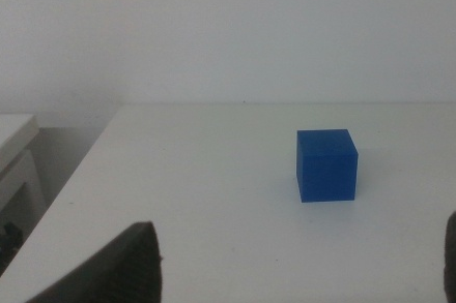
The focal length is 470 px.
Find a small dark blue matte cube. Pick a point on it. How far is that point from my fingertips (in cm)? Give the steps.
Where the fingertips would meet: at (311, 246), depth ≈ 11.9 cm
Small dark blue matte cube: at (326, 153), depth ≈ 41.2 cm
Ahead = object depth − fingertip depth = 41.2 − 11.9 = 29.3 cm
Right of the fingertips ≈ 2.3 cm
Down from the fingertips ≈ -1.1 cm
Straight-line distance = √(ahead² + right² + down²) = √(29.3² + 2.3² + (-1.1)²) = 29.4 cm
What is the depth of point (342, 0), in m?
0.59
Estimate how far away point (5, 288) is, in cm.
33.7
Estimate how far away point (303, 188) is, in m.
0.43
